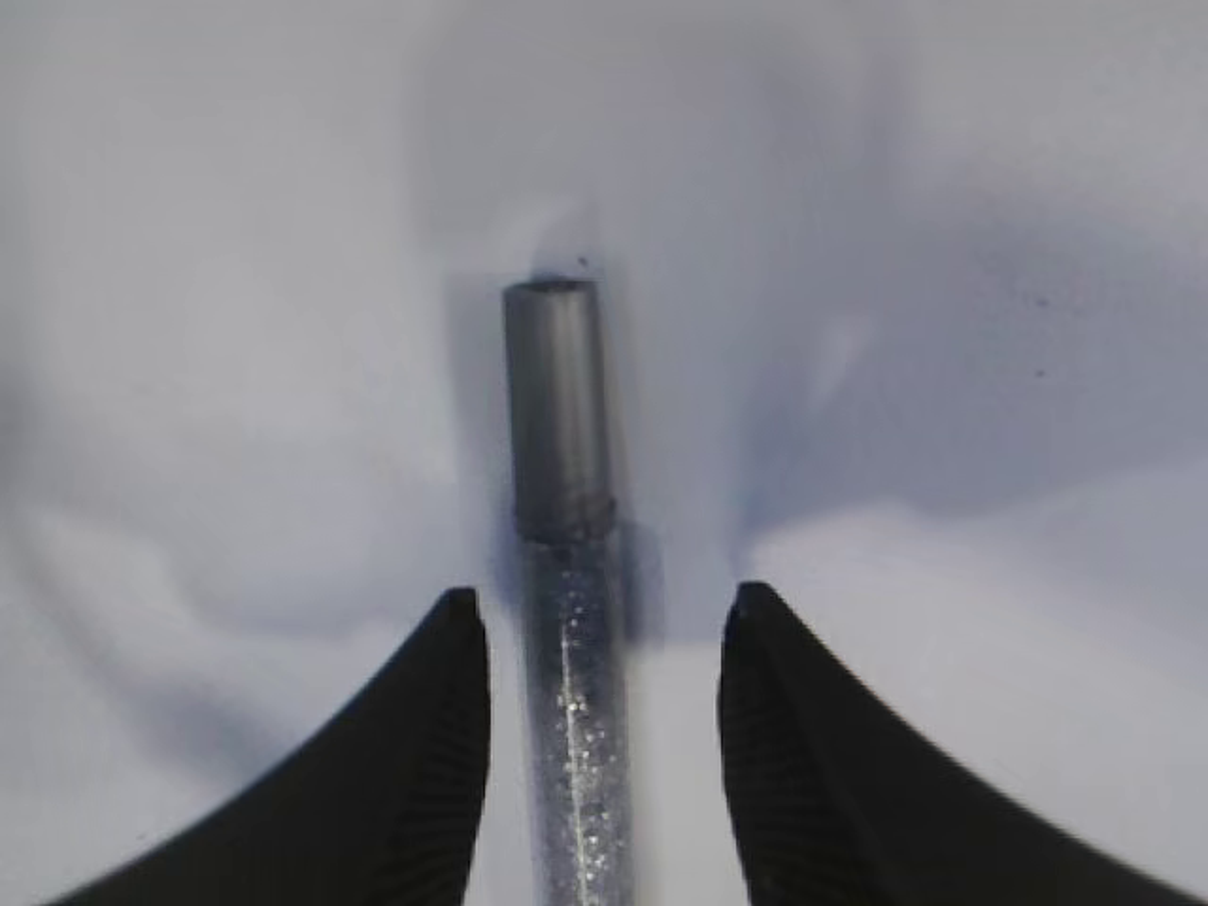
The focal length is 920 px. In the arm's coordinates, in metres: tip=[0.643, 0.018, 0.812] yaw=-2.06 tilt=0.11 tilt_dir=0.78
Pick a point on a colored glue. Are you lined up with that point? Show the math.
Colored glue: at (567, 640)
Spot straight below the gripper: (600, 598)
Offset right in the image ≈ -0.004 m
Offset up in the image ≈ -0.007 m
Image right, in the arm's axes = (cos(yaw), sin(yaw)) = (cos(-2.06), sin(-2.06)) = (-0.470, -0.883)
Image up, in the arm's axes = (-sin(yaw), cos(yaw)) = (0.883, -0.470)
Move = offset right × image right + offset up × image up = -0.004 × (-0.470, -0.883) + (-0.007) × (0.883, -0.470) = (-0.004, 0.007) m
Target = tip + move = (0.643, 0.018) + (-0.004, 0.007) = (0.639, 0.025) m
Distance to move = √((-0.004)² + 0.007²) = 0.008 m
Lined up (within 0.02 m)? 0.008 < 0.02, so yes
